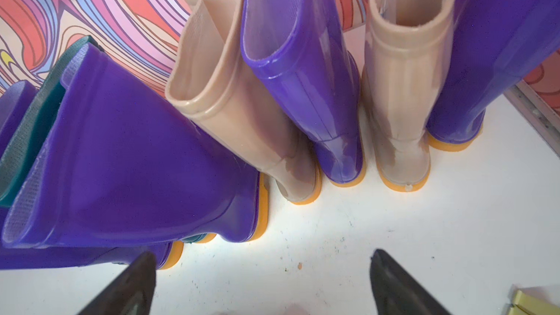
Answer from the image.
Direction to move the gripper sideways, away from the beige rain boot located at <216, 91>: right.
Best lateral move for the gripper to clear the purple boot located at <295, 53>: left.
